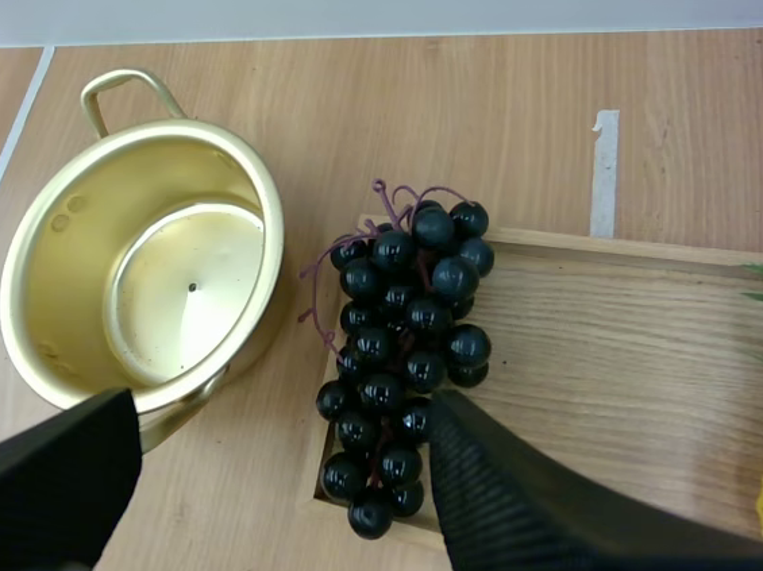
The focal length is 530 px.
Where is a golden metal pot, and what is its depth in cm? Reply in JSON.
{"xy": [142, 267], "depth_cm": 35.1}
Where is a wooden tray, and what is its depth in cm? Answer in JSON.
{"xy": [625, 371], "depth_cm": 25.3}
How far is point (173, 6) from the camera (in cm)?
38.7
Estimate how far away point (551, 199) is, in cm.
30.0
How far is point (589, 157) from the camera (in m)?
0.303
